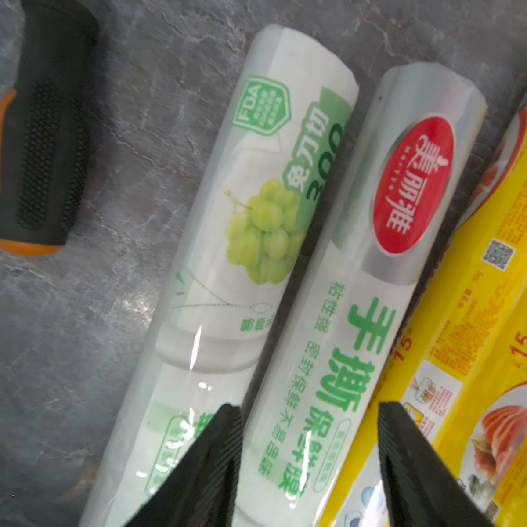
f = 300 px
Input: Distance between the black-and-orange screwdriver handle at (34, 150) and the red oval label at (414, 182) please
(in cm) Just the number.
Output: 14.7
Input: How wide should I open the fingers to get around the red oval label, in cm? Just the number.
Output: 2.6
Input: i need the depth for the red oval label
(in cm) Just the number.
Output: 11.8
